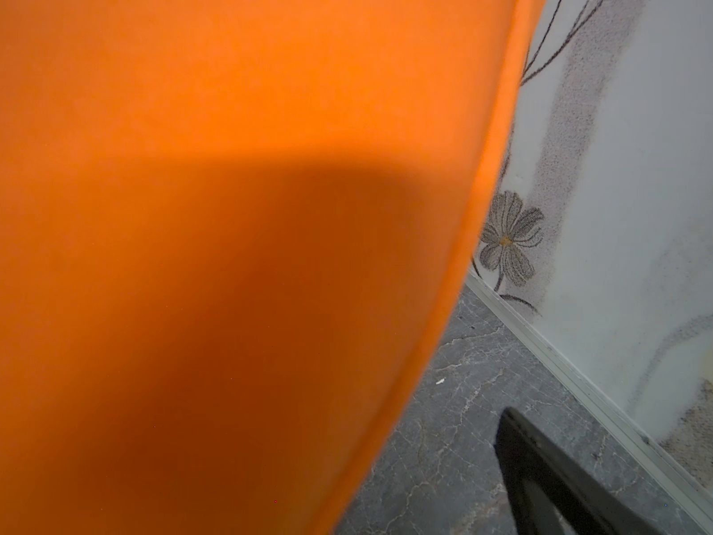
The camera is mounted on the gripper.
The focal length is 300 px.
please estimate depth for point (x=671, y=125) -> Depth: 8.5 in.
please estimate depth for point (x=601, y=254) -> Depth: 11.0 in.
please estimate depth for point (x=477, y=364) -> Depth: 10.4 in.
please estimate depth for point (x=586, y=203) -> Depth: 11.0 in.
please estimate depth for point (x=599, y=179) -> Depth: 10.5 in.
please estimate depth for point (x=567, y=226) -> Depth: 11.8 in.
